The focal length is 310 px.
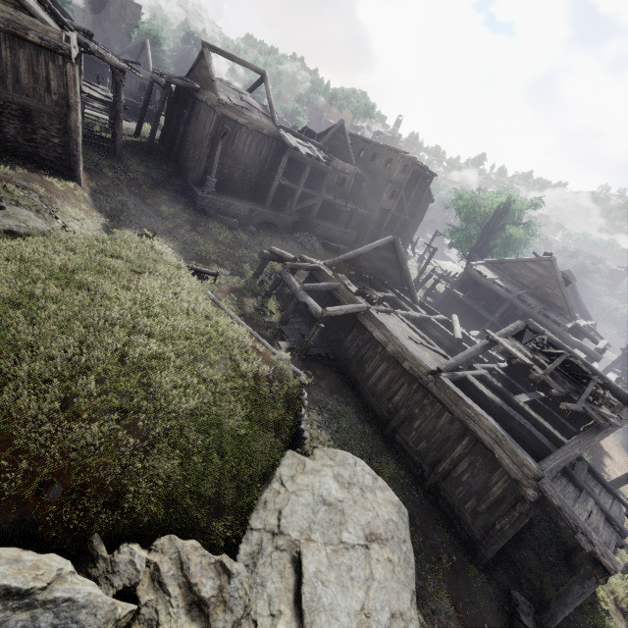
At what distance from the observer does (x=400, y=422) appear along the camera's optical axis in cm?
1333

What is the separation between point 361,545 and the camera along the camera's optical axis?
806cm

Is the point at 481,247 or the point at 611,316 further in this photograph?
the point at 611,316

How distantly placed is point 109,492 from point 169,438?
1228 mm

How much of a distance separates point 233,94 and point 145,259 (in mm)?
18948

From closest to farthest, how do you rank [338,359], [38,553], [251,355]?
[38,553]
[251,355]
[338,359]

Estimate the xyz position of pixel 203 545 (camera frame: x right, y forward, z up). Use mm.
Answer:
(-2392, 6805, -5008)

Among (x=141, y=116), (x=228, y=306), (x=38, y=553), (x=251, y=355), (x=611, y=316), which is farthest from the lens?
(x=611, y=316)

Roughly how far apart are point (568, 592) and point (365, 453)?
6649 millimetres

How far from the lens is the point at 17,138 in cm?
1401

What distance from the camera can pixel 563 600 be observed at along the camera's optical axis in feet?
29.3

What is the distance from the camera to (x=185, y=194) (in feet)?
77.2

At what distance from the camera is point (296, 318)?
59.8ft

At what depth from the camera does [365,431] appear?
13312 mm

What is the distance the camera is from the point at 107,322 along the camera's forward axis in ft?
24.0

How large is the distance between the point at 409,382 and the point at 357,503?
593 centimetres

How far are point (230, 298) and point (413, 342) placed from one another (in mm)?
9648

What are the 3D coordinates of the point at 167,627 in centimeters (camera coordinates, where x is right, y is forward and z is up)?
(-225, 481, -480)

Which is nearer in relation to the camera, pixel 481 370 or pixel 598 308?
pixel 481 370

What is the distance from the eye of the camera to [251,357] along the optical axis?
28.7ft

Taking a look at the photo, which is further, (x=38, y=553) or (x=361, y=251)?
(x=361, y=251)

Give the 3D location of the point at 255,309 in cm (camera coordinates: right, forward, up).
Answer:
(-318, 1711, 24)

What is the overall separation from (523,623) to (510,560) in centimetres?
240
